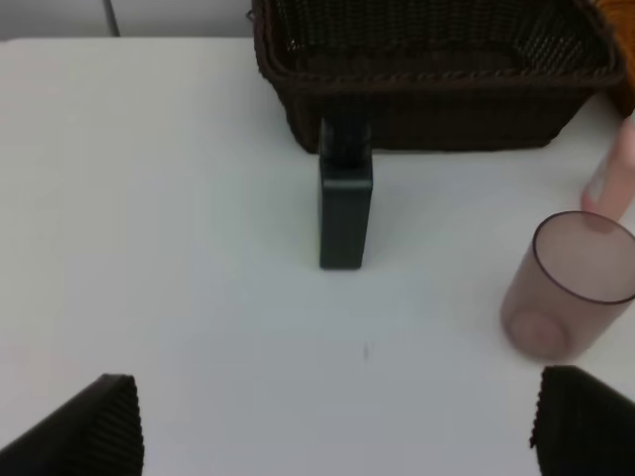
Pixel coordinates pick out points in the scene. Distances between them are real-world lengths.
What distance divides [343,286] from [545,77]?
8.57 inches

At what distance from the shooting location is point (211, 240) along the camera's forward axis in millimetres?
476

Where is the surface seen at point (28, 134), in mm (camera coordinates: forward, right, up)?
(534, -259, 95)

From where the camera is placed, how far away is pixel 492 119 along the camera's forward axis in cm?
50.5

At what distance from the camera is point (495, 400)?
41.0 centimetres

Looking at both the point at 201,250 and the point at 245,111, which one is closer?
the point at 201,250

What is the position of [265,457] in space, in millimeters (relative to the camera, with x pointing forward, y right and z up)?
(379, -36, -135)

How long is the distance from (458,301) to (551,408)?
34.4cm

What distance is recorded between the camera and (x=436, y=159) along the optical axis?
54.3 centimetres

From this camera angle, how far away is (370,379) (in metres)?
0.413

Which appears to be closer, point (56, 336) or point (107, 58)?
point (56, 336)

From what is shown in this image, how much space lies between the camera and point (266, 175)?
1.708 feet

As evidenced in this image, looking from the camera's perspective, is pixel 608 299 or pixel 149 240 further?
pixel 149 240

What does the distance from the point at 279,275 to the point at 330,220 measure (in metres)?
0.076

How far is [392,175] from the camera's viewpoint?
20.79 inches

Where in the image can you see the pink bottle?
[621,174]

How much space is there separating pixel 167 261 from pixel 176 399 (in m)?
0.112

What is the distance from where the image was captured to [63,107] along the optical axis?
1.827ft
